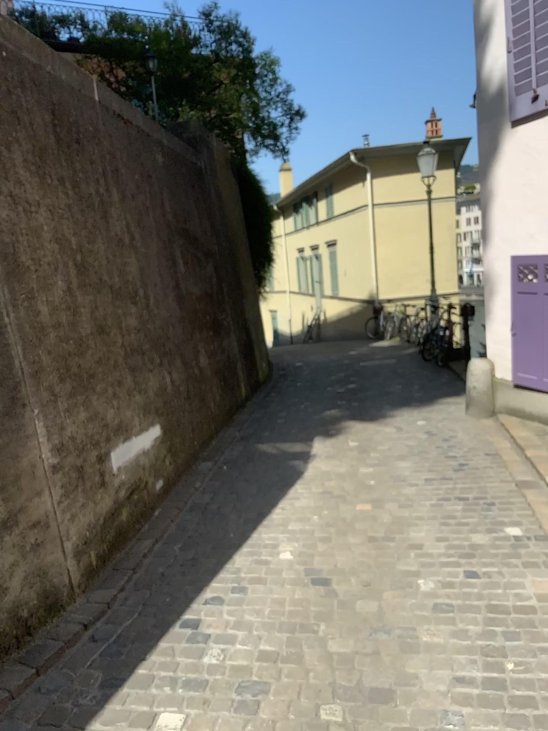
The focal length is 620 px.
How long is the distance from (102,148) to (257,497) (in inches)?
104

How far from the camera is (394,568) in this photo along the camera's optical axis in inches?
119

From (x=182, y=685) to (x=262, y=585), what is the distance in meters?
0.76

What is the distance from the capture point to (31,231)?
2.98 m

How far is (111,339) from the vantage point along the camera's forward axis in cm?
380

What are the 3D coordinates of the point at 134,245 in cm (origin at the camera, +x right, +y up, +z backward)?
(-105, 88, -459)

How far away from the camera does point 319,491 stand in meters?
4.25

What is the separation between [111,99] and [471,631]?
4310mm

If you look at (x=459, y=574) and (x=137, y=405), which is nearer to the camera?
(x=459, y=574)

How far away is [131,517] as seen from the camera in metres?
3.66

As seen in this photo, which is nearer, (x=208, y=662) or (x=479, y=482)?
(x=208, y=662)

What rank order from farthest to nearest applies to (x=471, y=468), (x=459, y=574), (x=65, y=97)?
(x=471, y=468), (x=65, y=97), (x=459, y=574)

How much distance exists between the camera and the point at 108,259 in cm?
396

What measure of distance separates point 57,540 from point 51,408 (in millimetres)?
598

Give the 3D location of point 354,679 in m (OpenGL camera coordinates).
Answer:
(0.28, -1.13, -2.19)

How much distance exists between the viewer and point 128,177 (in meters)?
4.78

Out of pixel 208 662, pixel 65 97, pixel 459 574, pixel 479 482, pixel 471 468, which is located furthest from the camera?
pixel 471 468

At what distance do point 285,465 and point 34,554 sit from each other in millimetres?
2565

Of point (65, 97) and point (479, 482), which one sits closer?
point (65, 97)

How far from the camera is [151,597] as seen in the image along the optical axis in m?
2.90

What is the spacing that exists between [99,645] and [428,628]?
1328 mm

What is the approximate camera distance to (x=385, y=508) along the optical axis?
385cm

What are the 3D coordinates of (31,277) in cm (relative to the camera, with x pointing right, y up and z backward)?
(-115, 41, -290)
